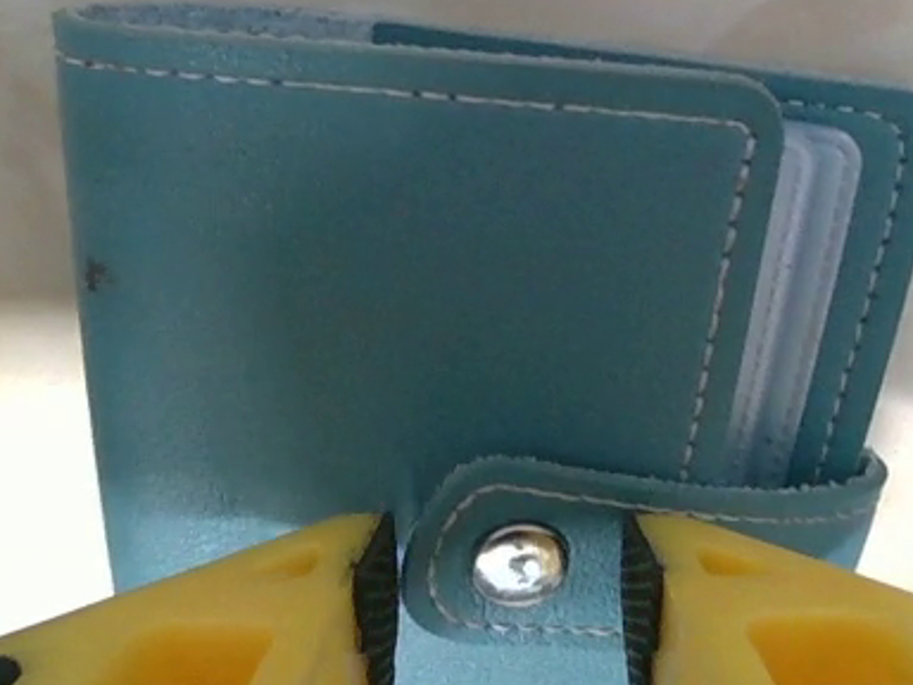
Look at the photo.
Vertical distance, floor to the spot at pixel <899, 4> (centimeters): 0.0
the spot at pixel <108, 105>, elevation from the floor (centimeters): 1.8
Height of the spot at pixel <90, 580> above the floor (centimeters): 0.0
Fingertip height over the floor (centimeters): 2.3
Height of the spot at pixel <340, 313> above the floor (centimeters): 1.9
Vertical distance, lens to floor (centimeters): 9.5
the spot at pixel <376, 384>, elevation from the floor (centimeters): 1.9
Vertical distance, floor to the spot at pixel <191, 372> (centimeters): 1.9
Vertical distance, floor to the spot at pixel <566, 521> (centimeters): 2.1
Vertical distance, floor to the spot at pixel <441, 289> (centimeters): 1.9
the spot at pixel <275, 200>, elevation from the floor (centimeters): 1.8
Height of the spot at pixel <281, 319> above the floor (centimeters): 1.9
